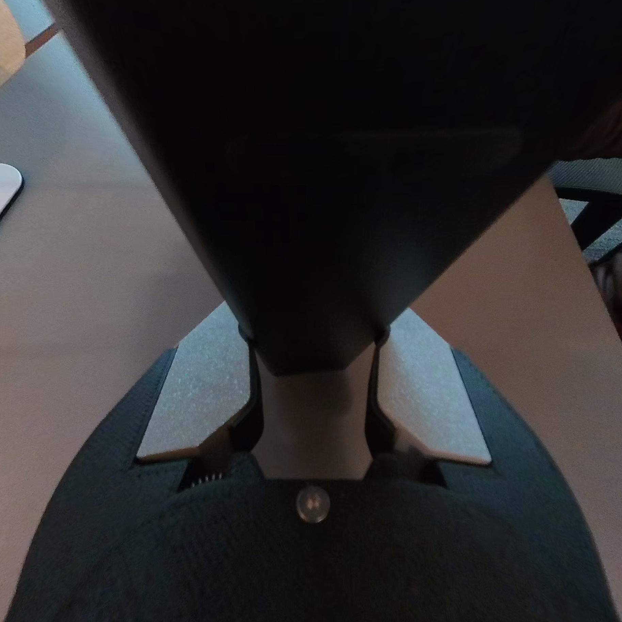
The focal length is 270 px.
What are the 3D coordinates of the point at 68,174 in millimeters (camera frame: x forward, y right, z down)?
(242, -210, -119)

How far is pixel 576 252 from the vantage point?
218 millimetres

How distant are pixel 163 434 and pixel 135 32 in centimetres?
7.1

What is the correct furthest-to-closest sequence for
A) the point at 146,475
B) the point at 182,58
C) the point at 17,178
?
1. the point at 17,178
2. the point at 146,475
3. the point at 182,58

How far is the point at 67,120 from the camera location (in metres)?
0.28

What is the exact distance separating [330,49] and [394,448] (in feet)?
0.25

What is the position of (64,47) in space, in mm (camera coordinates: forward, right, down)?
(345, -304, -325)

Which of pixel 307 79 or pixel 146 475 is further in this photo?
pixel 146 475

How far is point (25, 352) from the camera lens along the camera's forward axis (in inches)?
6.69

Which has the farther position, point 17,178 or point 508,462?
point 17,178

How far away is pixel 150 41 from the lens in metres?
0.03

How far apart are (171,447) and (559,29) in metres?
0.09

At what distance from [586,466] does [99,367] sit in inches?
11.20

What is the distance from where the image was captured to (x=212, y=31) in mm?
24

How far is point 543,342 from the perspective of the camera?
182 millimetres

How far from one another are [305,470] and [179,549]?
0.368 feet

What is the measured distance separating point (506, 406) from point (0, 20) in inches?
13.98

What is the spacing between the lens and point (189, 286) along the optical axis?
0.19 m

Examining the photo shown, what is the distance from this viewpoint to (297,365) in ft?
0.41

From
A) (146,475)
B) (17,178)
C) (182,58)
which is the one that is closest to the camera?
(182,58)

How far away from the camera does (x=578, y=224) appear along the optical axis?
43.8cm

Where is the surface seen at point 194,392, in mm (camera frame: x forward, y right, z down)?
(76, -32, 22)

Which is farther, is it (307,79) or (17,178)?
(17,178)
